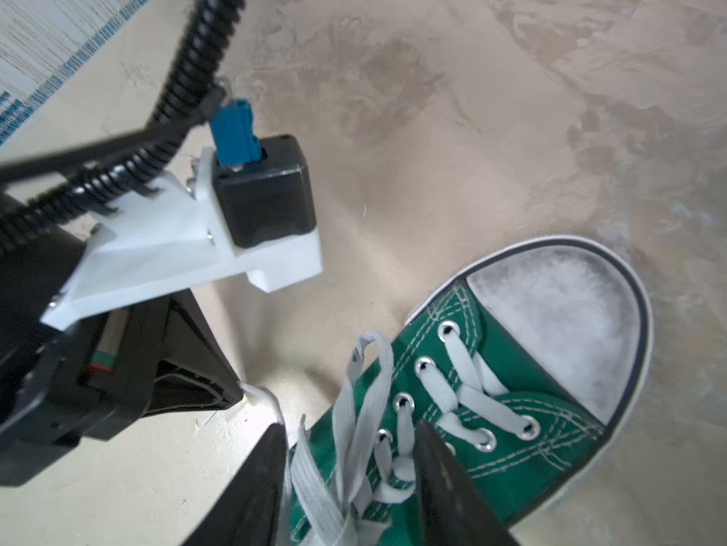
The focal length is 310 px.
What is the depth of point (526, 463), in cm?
12.0
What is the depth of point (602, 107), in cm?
18.2
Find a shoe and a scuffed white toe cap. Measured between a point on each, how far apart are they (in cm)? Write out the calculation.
Shoe: pixel (513, 362), depth ≈ 12.4 cm
Scuffed white toe cap: pixel (559, 294), depth ≈ 12.3 cm
Difference across the image ≈ 3.1 cm
Depth difference = 12.4 − 12.3 = 0.1 cm
Total distance = √(difference across the image² + depth difference²) = √(3.1² + 0.1²) = 3.1 cm
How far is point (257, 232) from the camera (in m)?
0.106
